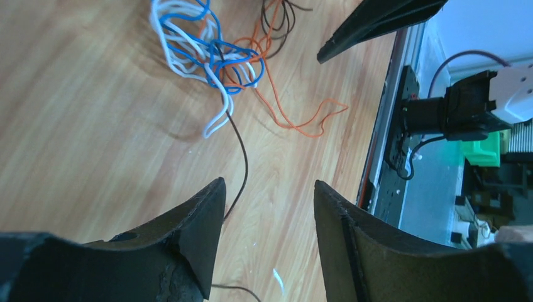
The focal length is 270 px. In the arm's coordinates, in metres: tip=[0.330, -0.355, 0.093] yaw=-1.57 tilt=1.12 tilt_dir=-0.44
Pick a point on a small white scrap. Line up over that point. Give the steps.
Small white scrap: pixel (274, 272)
Where the gripper would land: (198, 180)
Error right in the image ≈ 0.090 m
Error up in the image ≈ -0.093 m
Image right, in the arm's axes = (cos(yaw), sin(yaw)) = (cos(-1.57), sin(-1.57)) = (0.001, -1.000)
Image up, in the arm's axes = (-sin(yaw), cos(yaw)) = (1.000, 0.001)
Move = error right · image right + error up · image up = 0.090 · (0.001, -1.000) + (-0.093) · (1.000, 0.001) = (-0.093, -0.090) m
New position = tip + move = (0.330, -0.355) + (-0.093, -0.090) = (0.237, -0.445) m
Distance to move = √((-0.093)² + (-0.090)²) = 0.129 m
Lined up before moving (within 0.02 m)? 0.129 ≥ 0.02, so no
